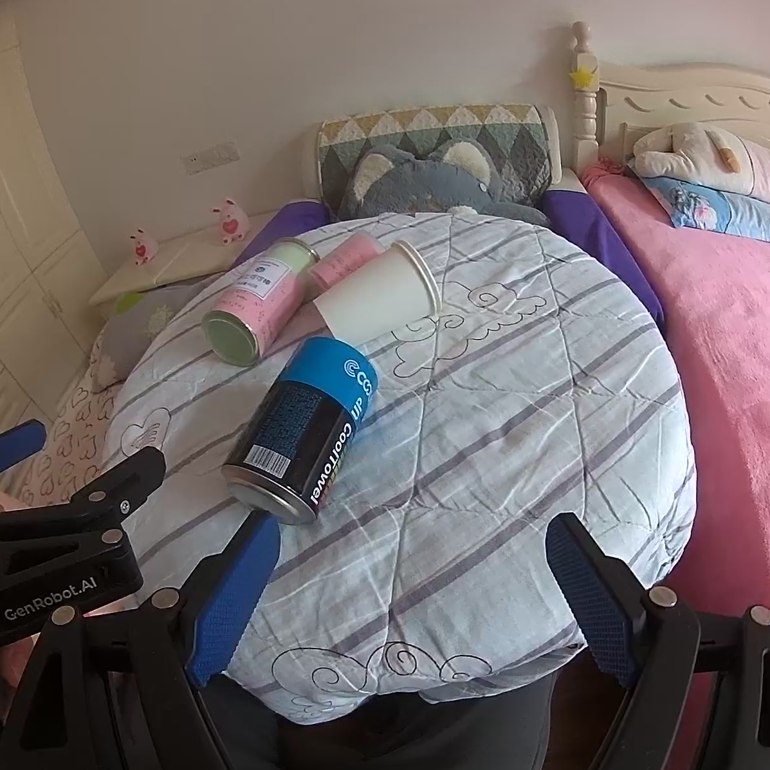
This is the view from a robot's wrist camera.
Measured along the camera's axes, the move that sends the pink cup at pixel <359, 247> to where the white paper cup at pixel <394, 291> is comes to 3.6 cm to the right, 5.9 cm down and 4.3 cm back.
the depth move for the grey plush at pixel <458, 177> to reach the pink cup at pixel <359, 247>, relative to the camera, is closer
